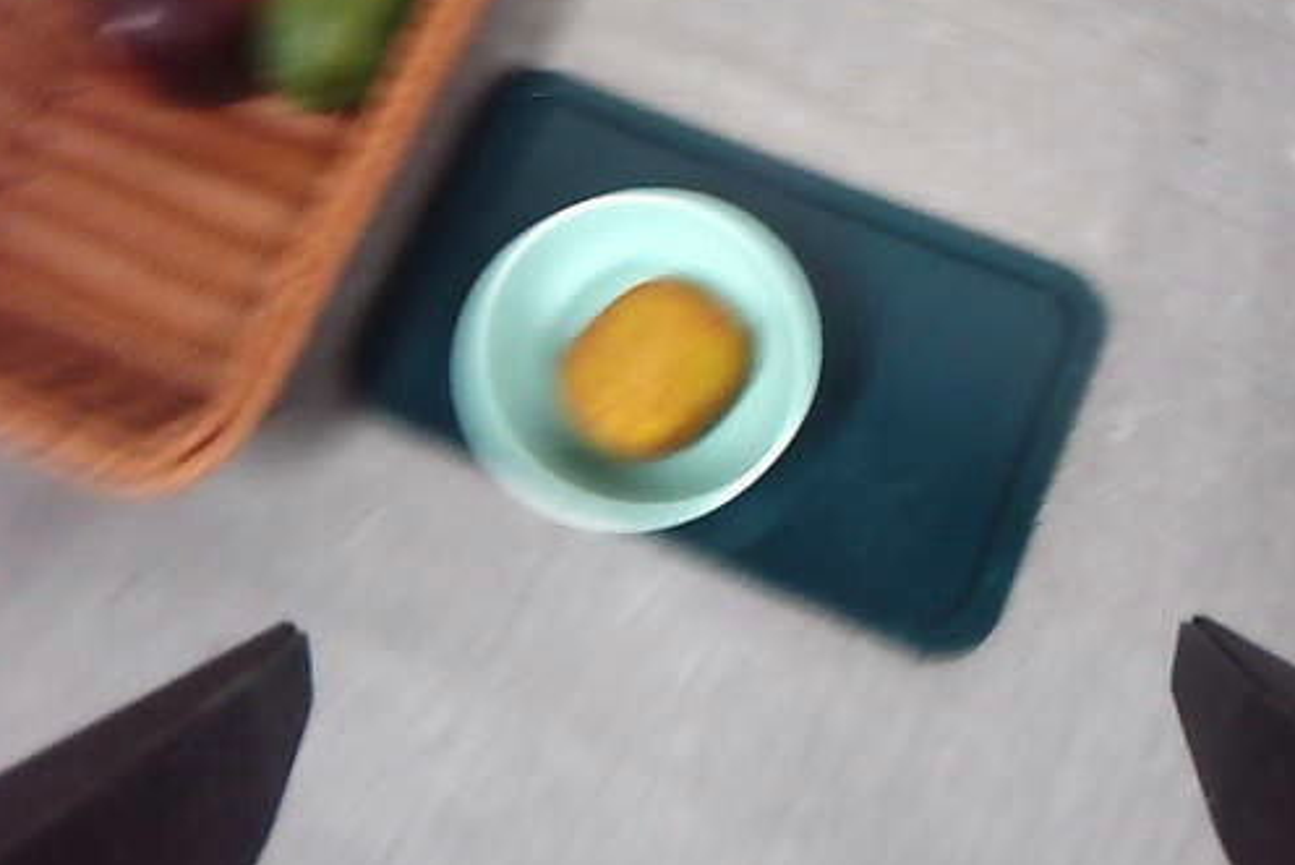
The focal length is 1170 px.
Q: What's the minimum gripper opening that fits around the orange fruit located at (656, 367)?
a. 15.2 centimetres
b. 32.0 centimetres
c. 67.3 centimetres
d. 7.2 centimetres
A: d
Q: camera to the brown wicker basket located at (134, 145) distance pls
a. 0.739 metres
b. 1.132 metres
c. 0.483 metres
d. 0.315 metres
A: c
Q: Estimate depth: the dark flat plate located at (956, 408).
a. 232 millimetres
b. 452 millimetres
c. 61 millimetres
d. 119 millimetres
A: b
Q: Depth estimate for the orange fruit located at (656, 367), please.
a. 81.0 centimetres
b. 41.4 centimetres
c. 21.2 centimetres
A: b
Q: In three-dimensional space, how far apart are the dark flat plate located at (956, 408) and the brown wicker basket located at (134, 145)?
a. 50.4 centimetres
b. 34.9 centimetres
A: b
